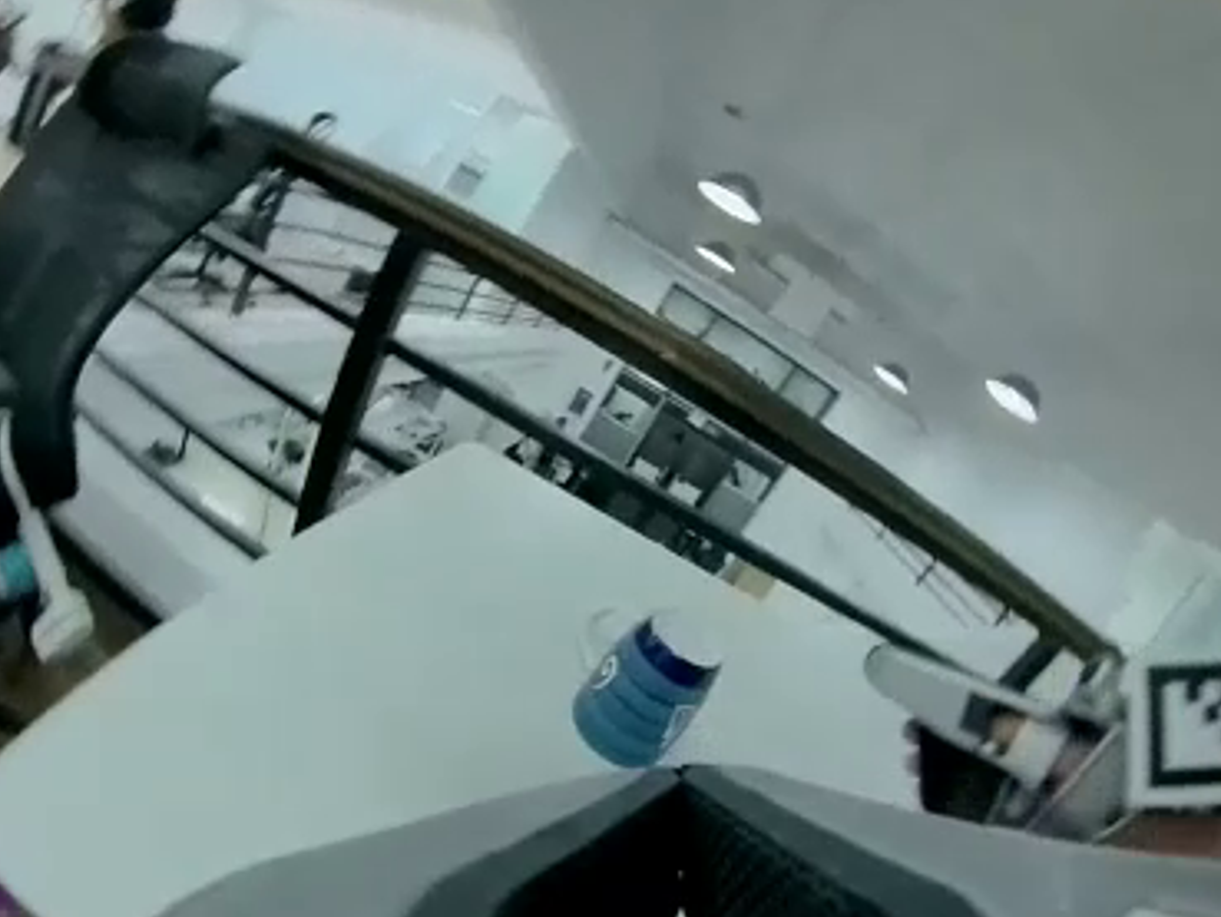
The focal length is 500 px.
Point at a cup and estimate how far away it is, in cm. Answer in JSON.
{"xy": [643, 683], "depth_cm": 30.1}
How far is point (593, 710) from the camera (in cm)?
31.3
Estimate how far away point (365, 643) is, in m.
0.280
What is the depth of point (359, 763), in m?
0.218
